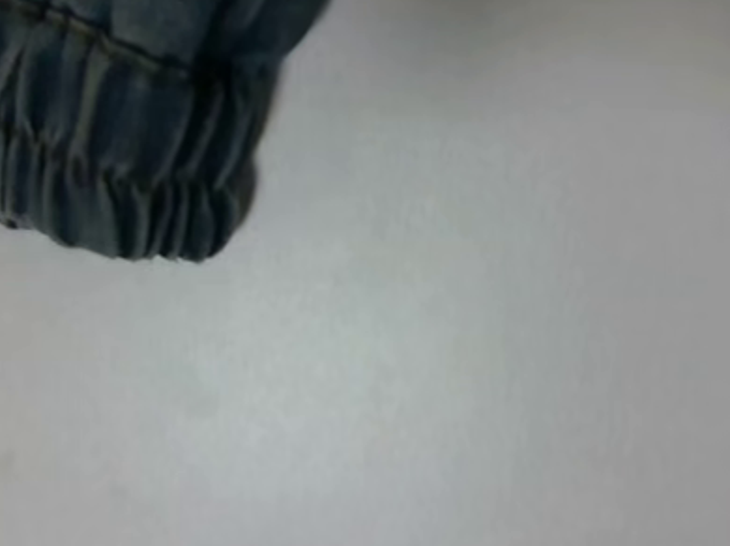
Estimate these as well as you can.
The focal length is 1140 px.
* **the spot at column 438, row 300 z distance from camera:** 0.235 meters
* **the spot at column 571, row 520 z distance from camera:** 0.245 meters
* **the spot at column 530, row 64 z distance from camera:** 0.218 meters
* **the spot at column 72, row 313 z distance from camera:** 0.250 meters
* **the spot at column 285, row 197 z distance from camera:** 0.234 meters
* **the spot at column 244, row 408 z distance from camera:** 0.250 meters
